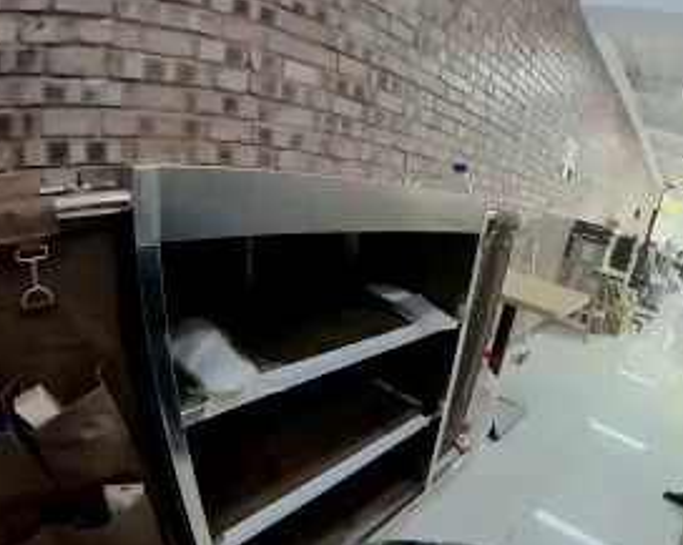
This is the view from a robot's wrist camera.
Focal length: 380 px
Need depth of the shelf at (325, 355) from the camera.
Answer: 0.687 meters
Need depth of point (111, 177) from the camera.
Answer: 0.802 meters
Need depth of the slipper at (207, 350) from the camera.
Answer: 0.604 meters
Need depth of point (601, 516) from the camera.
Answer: 1.154 meters
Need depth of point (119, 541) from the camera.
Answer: 0.421 meters
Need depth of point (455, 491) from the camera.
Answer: 1.314 meters
